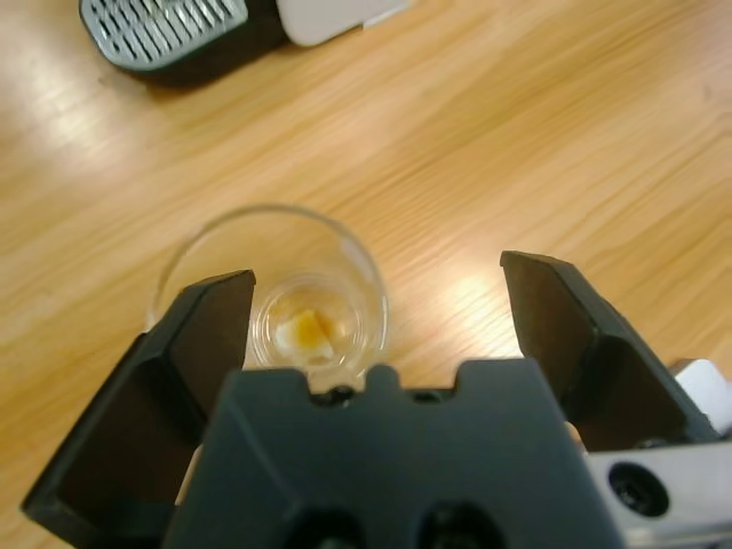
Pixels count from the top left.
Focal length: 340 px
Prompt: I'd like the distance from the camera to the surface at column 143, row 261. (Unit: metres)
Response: The depth is 0.185 metres.

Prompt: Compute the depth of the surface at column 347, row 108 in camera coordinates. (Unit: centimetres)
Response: It's 20.1 centimetres away.

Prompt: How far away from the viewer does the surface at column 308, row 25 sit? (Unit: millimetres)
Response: That's 187 millimetres.

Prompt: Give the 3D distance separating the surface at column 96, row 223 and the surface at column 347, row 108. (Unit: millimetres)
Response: Just about 156 millimetres.

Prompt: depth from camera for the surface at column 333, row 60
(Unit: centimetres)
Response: Approximately 20.5 centimetres.

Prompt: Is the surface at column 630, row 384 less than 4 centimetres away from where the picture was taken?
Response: no

